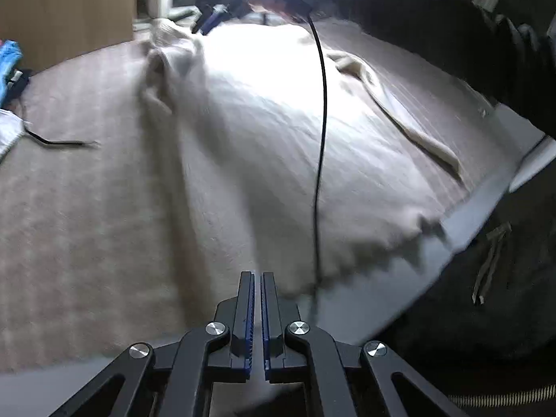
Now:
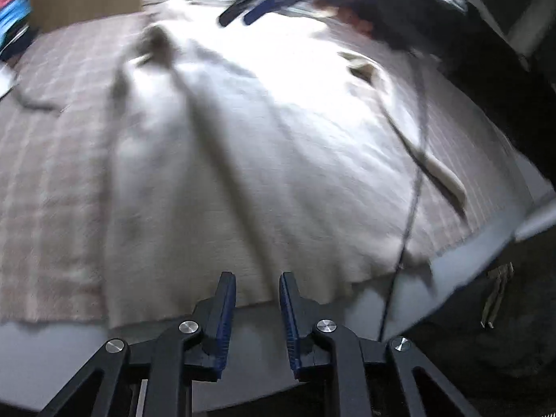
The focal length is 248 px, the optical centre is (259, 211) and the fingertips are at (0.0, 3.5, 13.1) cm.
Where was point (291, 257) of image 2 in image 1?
[335, 242]
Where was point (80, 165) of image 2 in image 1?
[132, 193]
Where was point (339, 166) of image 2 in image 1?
[355, 158]
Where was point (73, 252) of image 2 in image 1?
[155, 274]
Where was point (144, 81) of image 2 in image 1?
[169, 107]
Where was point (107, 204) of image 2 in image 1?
[177, 224]
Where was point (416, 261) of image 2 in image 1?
[431, 223]
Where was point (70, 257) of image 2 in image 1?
[154, 279]
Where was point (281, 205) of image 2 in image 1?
[319, 200]
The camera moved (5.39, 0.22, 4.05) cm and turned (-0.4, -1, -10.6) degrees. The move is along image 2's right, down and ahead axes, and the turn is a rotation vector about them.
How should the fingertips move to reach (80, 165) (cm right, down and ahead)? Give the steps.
Same point in image 1: (132, 193)
Lens distortion: too large to triangulate
Estimated depth: about 18.6 cm
Right of the camera: about -17.0 cm
Down from the camera: about -4.4 cm
From the fingertips = (right, down, depth) - fingertips = (-17.0, -4.4, 18.6) - (0.0, 3.5, 13.1) = (-17.0, -7.9, 5.5) cm
Would closing now pinch that exact spot? no
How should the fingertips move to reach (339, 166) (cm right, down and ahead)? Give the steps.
Same point in image 1: (355, 158)
Lens distortion: too large to triangulate
Estimated depth: about 25.1 cm
Right of the camera: about 8.6 cm
Down from the camera: about -4.9 cm
From the fingertips = (right, down, depth) - fingertips = (8.6, -4.9, 25.1) - (0.0, 3.5, 13.1) = (8.6, -8.4, 12.0) cm
Would closing now pinch that exact spot? no
